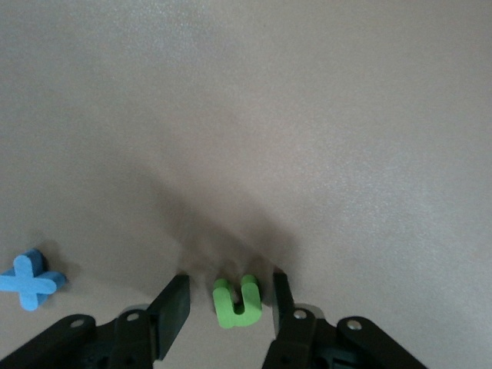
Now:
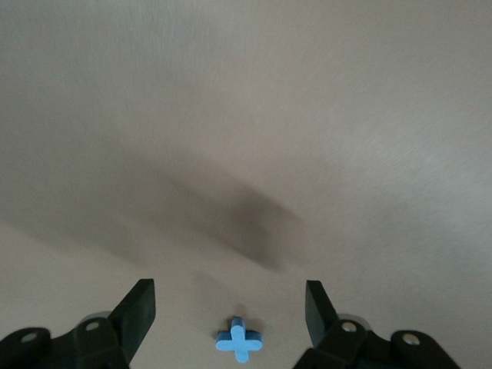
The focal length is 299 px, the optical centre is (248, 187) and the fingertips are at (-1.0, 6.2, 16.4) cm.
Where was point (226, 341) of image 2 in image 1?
[7, 277]
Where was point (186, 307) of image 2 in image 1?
out of view
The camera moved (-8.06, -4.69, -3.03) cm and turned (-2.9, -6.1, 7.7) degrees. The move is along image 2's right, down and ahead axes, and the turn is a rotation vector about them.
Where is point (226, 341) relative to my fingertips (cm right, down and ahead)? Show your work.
In image 1: (7, 277)
Lens distortion: small
Corrected for the turn = (7, 277) rotated by (2.9, 6.1, -7.7) degrees = (70, 282)
Shift in x = 70 - 226 = -156 px
Pixels from centre = 70 - 248 = -178 px
Depth = (focal length × move right - pixels from centre × move ahead) / shift = (299 × (-8.06) - (-178) × (-3.03)) / (-156) = (-2409.94 - 539.34) / (-156) = -2949.28 / (-156) = 18.9 cm
Right of the camera = (x - centre x) × depth / focal length = (226 - 248) × 18.9 / 299 = -1.4 cm
Down from the camera = (y - centre y) × depth / focal length = (341 - 187) × 18.9 / 299 = 9.7 cm
From the fingertips = (right, down, depth) - fingertips = (-1.4, 9.7, 18.9) - (-1.0, 6.2, 16.4) = (-0.4, 3.5, 2.5) cm
Would the fingertips close on that exact spot? no
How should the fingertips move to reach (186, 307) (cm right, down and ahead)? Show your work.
In image 1: out of view, so can't triangulate
Depth ≈ 19.1 cm
Right of the camera = (x - centre x) × depth / focal length = (186 - 248) × 19.1 / 299 = -4.0 cm
Down from the camera = (y - centre y) × depth / focal length = (307 - 187) × 19.1 / 299 = 7.7 cm
From the fingertips = (right, down, depth) - fingertips = (-4.0, 7.7, 19.1) - (-1.0, 6.2, 16.4) = (-3.0, 1.5, 2.7) cm
Would the fingertips close on that exact spot? no
